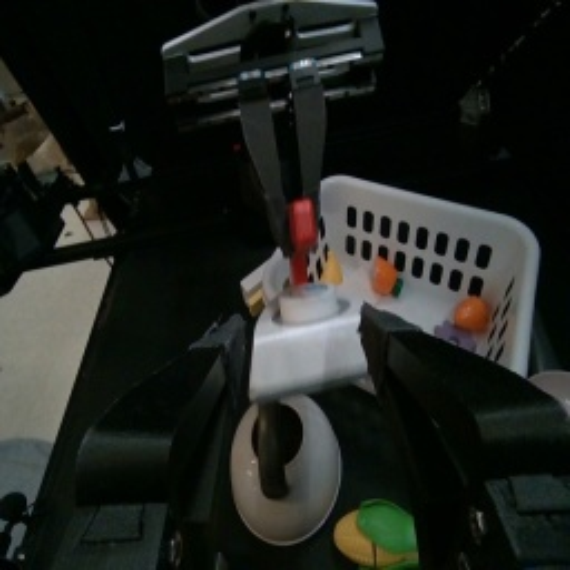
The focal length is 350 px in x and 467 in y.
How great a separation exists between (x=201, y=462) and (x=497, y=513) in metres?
0.08

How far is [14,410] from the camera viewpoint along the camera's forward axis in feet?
4.43

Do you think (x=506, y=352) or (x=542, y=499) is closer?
(x=542, y=499)

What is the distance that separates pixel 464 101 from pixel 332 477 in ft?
2.21

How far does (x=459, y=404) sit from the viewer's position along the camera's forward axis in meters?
0.08

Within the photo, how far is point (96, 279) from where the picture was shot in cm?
173.1

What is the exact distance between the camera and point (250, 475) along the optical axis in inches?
13.53

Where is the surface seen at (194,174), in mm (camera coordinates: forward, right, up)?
(754, -199, 176)

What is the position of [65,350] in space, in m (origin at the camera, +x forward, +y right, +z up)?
(1.488, -0.950, -0.217)

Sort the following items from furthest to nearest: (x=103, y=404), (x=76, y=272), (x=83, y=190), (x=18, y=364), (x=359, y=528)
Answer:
(x=76, y=272), (x=18, y=364), (x=83, y=190), (x=103, y=404), (x=359, y=528)

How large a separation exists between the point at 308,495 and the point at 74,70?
2.380 ft

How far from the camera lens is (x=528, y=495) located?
0.225ft

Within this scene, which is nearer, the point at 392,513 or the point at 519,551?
the point at 519,551

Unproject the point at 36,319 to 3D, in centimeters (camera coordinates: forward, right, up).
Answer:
(162.0, -117.0, -12.7)

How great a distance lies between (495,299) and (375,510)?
0.26 meters

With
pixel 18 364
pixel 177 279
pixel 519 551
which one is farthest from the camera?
pixel 18 364

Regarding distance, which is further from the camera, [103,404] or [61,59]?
[61,59]

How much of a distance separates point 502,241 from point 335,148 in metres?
0.41

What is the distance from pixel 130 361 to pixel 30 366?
128.0cm

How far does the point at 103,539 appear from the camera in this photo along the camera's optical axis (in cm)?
6.7

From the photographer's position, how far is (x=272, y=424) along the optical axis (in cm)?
32.7

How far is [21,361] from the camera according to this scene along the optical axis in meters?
1.49

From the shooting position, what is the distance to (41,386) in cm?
139.8
